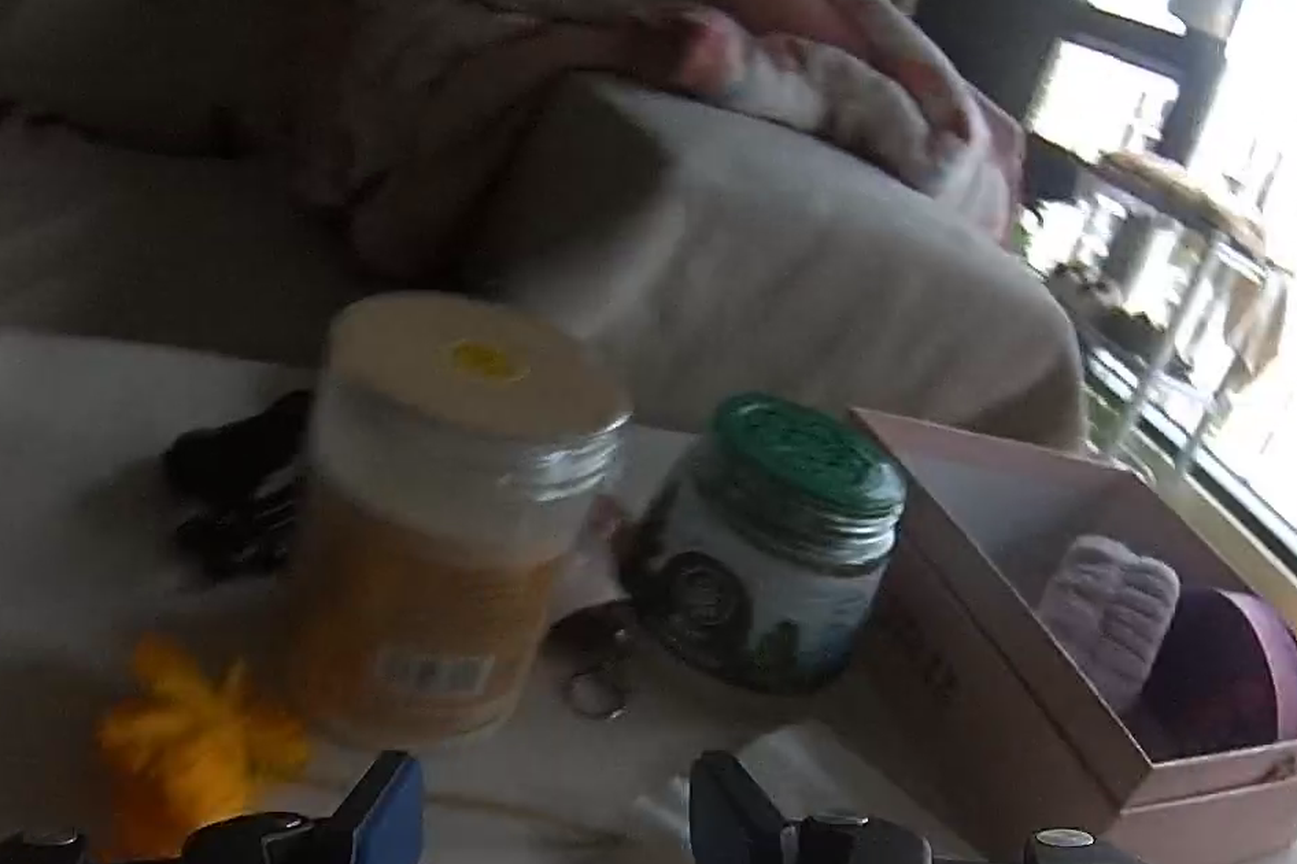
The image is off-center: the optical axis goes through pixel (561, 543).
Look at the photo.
Can you work out the 3D position of the green-lidded jar relative to the camera? Please use x right, y down, z forward and give the numbers in cm.
[5.9, 0.6, 29.3]
